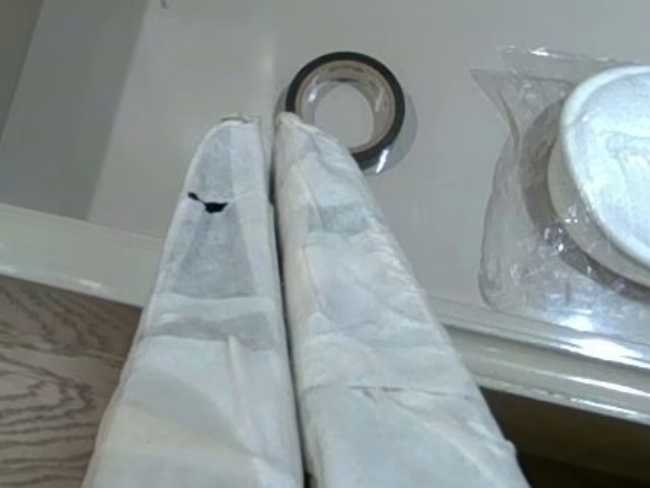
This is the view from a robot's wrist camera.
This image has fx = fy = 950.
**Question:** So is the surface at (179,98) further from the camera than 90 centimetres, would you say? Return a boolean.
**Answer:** False

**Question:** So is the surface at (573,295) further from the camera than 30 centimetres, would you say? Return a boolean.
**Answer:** True

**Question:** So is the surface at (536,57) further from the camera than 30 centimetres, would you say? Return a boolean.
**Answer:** True

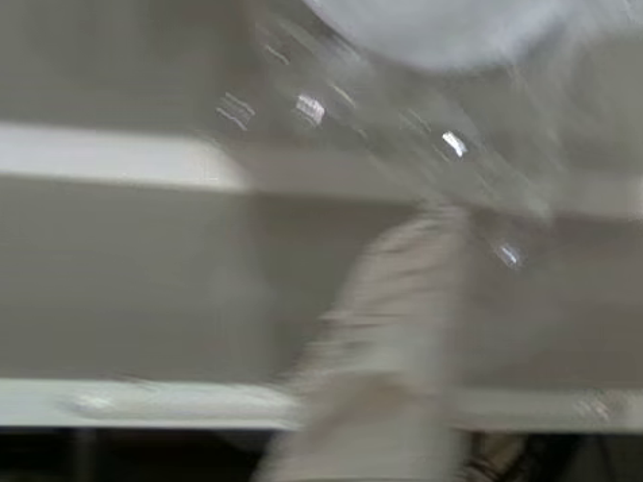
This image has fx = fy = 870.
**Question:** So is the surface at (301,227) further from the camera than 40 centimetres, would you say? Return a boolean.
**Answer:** False

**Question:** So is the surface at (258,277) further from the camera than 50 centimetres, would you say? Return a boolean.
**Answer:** False

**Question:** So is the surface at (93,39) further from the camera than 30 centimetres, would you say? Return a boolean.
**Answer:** False

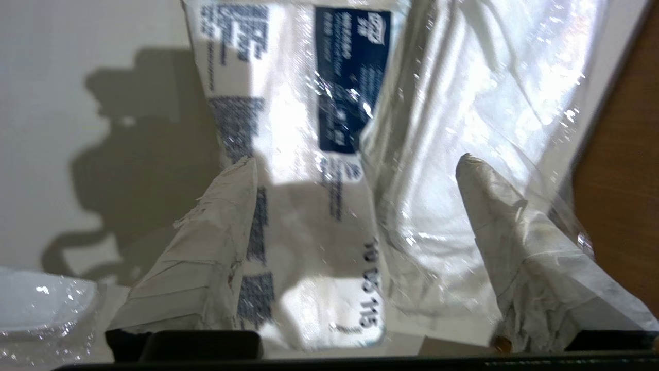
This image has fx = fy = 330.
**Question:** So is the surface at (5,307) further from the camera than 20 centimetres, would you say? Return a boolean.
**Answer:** True

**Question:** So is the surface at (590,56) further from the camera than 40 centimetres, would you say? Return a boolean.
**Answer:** False

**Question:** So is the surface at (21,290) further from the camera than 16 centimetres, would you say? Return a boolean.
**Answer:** True

